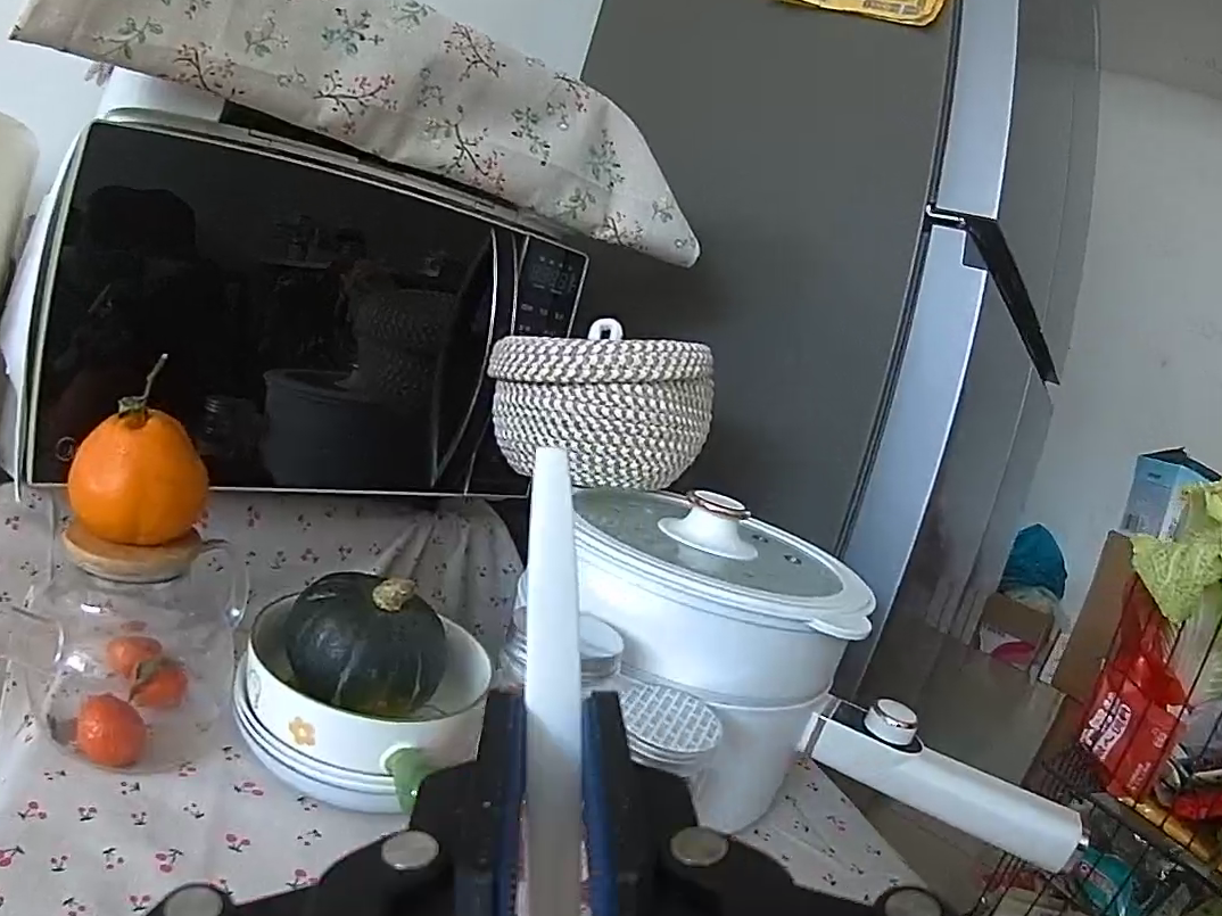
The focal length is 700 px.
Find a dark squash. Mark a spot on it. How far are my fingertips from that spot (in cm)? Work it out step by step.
Where the fingertips would meet: pixel (549, 719), depth ≈ 13.1 cm
Dark squash: pixel (363, 645), depth ≈ 37.0 cm
Ahead = object depth − fingertip depth = 37.0 − 13.1 = 23.9 cm
Right of the fingertips ≈ -10.2 cm
Down from the fingertips ≈ 2.5 cm
Total distance = √(ahead² + right² + down²) = √(23.9² + (-10.2)² + 2.5²) = 26.1 cm
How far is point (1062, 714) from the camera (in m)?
0.984
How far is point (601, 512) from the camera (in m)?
0.459
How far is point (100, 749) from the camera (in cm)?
31.7
